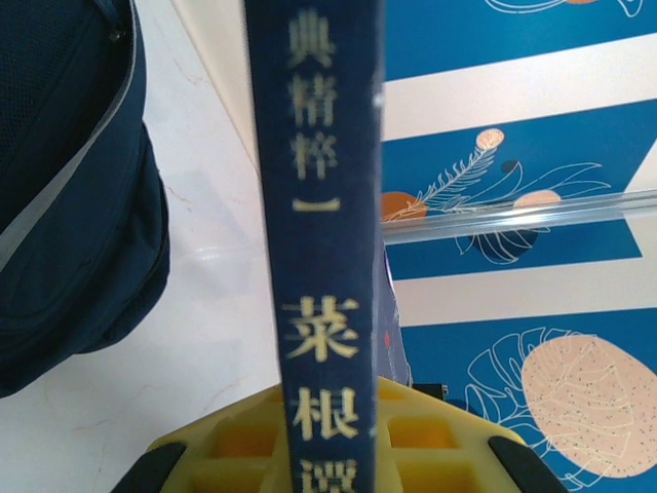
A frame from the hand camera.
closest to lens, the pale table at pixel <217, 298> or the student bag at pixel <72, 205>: the student bag
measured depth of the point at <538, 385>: 29.2 in
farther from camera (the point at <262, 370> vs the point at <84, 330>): the point at <262, 370>
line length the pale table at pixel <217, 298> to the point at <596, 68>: 26.3 in
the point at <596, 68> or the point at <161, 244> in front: the point at <161, 244>
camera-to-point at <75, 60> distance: 8.1 in
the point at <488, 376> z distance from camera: 30.3 in
